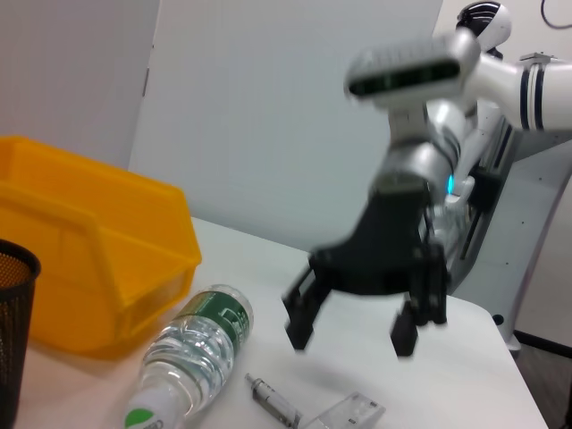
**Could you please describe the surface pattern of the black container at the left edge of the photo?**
It has a fine mesh pattern full of tiny holes.

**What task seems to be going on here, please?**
A robot arm handling tabletop objects

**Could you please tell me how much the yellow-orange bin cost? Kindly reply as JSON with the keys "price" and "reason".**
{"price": null, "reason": "I'm sorry, but I can't tell the bin's price from the photo."}

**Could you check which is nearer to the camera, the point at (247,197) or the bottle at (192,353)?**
The bottle at (192,353).

